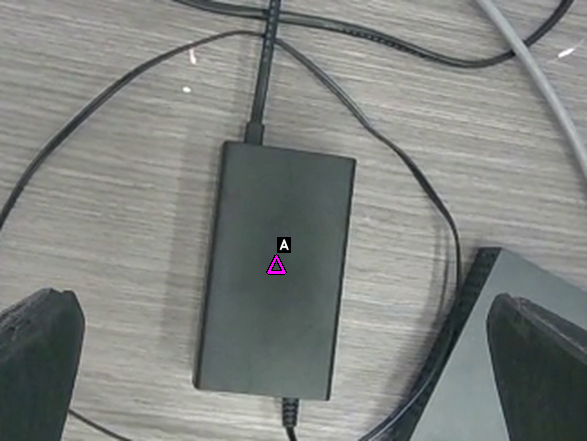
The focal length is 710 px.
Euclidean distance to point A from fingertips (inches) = 5.8
